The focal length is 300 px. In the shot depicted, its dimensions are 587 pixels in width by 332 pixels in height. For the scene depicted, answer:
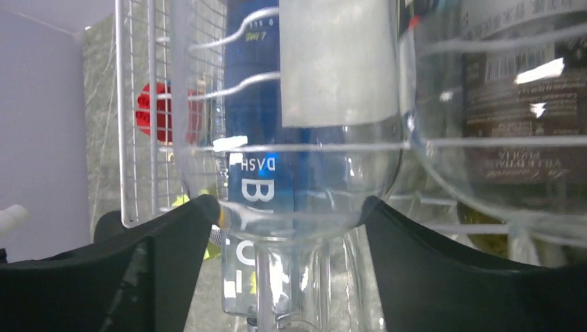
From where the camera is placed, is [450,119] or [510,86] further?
[450,119]

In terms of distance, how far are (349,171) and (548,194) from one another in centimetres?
9.3

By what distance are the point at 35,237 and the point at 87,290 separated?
2.015 ft

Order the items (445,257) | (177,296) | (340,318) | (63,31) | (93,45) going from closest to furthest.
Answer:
(445,257) < (177,296) < (340,318) < (93,45) < (63,31)

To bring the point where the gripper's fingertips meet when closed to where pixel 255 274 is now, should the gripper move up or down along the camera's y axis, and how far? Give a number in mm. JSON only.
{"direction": "down", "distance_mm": 68}

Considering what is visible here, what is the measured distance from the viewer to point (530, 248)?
0.498 ft

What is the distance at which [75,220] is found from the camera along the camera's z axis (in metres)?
0.557

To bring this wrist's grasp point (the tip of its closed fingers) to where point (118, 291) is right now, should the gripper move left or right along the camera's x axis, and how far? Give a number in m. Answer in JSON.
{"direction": "left", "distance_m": 0.038}

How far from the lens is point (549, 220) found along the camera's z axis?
144 millimetres

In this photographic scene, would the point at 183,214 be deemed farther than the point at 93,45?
No

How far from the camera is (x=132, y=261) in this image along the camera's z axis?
0.078 metres

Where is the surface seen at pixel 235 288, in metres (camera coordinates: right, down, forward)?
(-0.052, 0.100, 0.243)

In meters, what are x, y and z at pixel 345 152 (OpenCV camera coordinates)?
(0.024, -0.006, 0.156)

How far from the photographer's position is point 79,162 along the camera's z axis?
0.569 metres

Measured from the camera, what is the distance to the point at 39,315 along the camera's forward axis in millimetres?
55

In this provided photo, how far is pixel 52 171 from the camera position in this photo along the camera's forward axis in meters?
0.535

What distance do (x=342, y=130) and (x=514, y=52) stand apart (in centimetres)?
8.9

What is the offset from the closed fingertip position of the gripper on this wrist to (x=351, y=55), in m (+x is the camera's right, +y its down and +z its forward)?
(0.034, -0.077, 0.010)

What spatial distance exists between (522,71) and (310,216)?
0.121 meters

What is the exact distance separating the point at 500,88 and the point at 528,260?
8.9 centimetres

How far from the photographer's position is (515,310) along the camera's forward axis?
4.8 centimetres

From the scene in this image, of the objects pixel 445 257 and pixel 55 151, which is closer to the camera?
pixel 445 257

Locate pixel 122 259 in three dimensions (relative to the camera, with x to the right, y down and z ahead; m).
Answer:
(-0.044, 0.024, 0.075)

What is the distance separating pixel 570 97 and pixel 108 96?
585mm

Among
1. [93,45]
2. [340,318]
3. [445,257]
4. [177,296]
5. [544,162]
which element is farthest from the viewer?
[93,45]

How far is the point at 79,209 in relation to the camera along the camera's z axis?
1.851ft

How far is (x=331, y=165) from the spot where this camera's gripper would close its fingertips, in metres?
0.029
